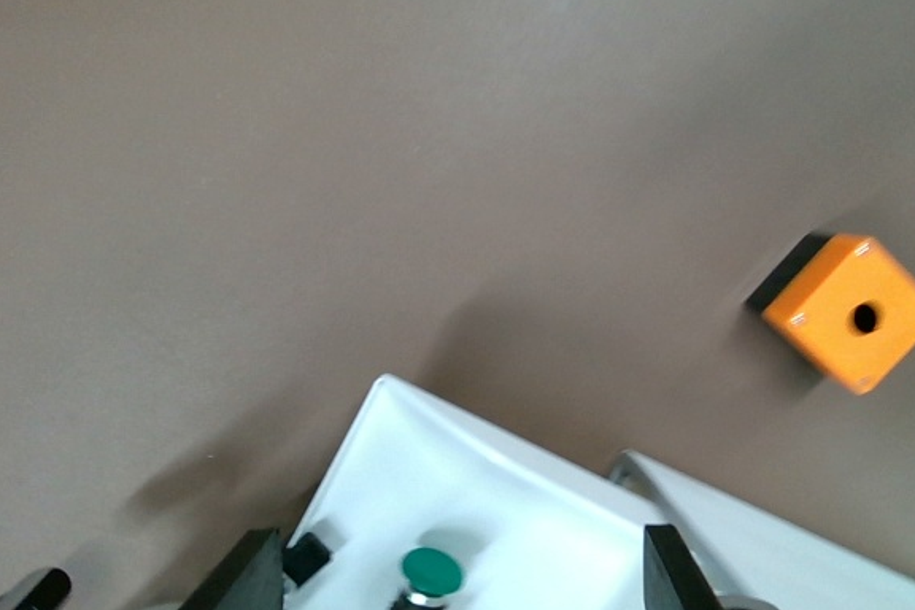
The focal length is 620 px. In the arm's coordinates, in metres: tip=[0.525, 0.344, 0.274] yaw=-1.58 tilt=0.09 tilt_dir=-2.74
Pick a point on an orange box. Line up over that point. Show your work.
Orange box: pixel (857, 312)
Where the gripper would land: (469, 323)
Gap right in the picture ~ 0.252 m
Gap up in the picture ~ 0.011 m
Picture right, in the arm's axes = (cos(yaw), sin(yaw)) = (cos(-1.58), sin(-1.58)) = (-0.009, -1.000)
Picture up, in the arm's axes = (-sin(yaw), cos(yaw)) = (1.000, -0.009)
Move = gap right * picture right + gap up * picture up = 0.252 * (-0.009, -1.000) + 0.011 * (1.000, -0.009) = (0.009, -0.252) m
Goal = tip + move = (0.525, 0.344) + (0.009, -0.252) = (0.534, 0.092) m
Length of the move = sqrt(0.009**2 + (-0.252)**2) = 0.252 m
Lined up before the move (within 0.02 m)? 0.252 >= 0.02, so no
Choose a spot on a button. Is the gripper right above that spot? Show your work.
Button: pixel (420, 606)
Where the gripper would land: (469, 323)
Gap right in the picture ~ -0.031 m
Gap up in the picture ~ -0.144 m
Picture right, in the arm's axes = (cos(yaw), sin(yaw)) = (cos(-1.58), sin(-1.58)) = (-0.009, -1.000)
Picture up, in the arm's axes = (-sin(yaw), cos(yaw)) = (1.000, -0.009)
Move = gap right * picture right + gap up * picture up = -0.031 * (-0.009, -1.000) + (-0.144) * (1.000, -0.009) = (-0.144, 0.032) m
Goal = tip + move = (0.525, 0.344) + (-0.144, 0.032) = (0.381, 0.376) m
Length of the move = sqrt((-0.144)**2 + 0.032**2) = 0.148 m
Lined up (within 0.02 m)? 0.148 >= 0.02, so no
